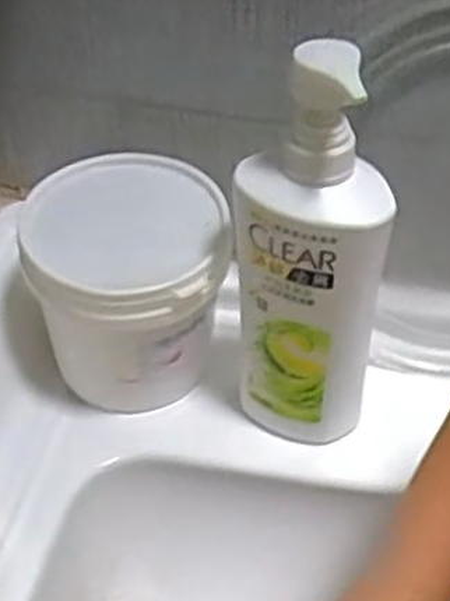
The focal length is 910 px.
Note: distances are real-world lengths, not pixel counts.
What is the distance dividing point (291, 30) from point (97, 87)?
13.8 centimetres

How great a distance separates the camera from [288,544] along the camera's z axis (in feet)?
1.944

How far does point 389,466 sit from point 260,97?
262mm

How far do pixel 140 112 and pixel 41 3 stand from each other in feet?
0.287

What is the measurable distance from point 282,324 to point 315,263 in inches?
2.01

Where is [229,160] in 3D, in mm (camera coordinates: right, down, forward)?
(4, -93, 627)

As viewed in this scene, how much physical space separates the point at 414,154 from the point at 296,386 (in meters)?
0.165

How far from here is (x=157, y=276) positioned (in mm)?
529

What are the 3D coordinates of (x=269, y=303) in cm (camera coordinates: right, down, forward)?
(2.5, 0.3, 51.7)

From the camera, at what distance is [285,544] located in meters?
0.593

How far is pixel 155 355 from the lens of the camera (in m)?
0.565

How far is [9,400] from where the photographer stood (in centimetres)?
59.0

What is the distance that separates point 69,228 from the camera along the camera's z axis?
0.558m

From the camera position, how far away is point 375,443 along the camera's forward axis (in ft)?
2.071

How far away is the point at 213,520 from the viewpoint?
0.593 meters

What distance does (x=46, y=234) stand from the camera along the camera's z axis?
550 millimetres

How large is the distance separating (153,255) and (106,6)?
165mm

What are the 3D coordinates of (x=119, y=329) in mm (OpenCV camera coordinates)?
(-61, 18, 537)
